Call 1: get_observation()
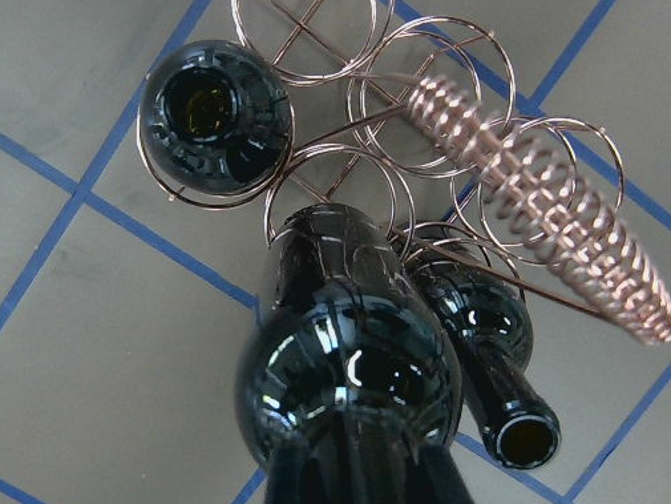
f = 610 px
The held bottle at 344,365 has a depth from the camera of 16.9 centimeters.
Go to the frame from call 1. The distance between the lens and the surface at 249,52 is 28.7 centimeters.
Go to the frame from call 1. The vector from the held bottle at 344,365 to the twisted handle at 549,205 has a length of 6.8 centimeters.
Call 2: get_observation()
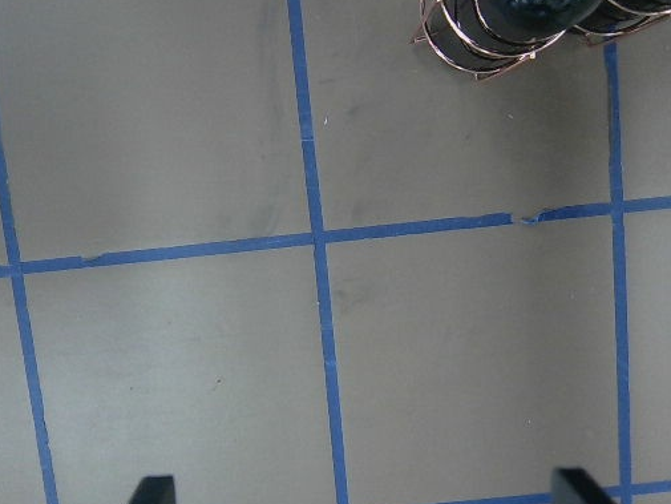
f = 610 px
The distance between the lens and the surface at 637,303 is 50.4 centimeters.
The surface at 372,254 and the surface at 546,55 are 20.3 centimeters apart.
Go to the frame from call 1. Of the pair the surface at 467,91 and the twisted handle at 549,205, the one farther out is the surface at 467,91.
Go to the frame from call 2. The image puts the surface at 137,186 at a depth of 48.2 centimeters.
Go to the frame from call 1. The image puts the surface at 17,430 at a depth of 47.8 centimeters.
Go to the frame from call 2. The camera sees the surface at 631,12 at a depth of 37.8 centimeters.
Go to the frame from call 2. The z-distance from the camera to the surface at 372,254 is 49.3 centimeters.
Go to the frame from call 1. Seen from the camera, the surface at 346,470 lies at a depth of 13.5 centimeters.
